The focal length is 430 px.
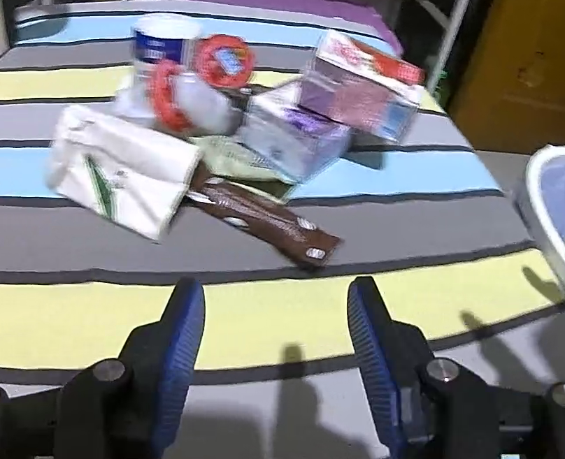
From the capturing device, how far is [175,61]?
256 millimetres

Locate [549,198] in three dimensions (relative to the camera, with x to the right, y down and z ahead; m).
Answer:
(0.272, -0.024, 0.377)

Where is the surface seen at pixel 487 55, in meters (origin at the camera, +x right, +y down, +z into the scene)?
(0.570, -0.464, 1.017)

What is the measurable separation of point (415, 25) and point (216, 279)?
1.26 meters

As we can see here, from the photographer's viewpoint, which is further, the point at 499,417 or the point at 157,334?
the point at 157,334

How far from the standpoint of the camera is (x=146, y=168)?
0.21m

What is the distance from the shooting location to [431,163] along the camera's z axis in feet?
1.00

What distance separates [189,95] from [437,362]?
0.19 metres

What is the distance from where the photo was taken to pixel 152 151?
207 millimetres

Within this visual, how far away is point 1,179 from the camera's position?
0.709ft

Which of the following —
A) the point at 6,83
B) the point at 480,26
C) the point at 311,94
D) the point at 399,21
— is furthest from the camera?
the point at 399,21

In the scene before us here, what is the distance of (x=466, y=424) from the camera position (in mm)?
66

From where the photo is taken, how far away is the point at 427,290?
0.741 feet

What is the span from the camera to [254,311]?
0.653ft

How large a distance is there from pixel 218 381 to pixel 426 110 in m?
0.29

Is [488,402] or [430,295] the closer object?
[488,402]

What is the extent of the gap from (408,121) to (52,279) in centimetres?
21.7

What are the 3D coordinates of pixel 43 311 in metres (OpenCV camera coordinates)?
(-0.108, 0.041, 0.173)

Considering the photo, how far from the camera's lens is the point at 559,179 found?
37.2 centimetres

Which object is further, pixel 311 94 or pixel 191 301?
pixel 311 94

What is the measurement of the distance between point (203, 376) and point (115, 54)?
0.939 feet

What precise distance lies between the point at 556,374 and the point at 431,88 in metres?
1.00

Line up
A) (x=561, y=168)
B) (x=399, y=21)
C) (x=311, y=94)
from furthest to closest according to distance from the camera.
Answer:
1. (x=399, y=21)
2. (x=561, y=168)
3. (x=311, y=94)
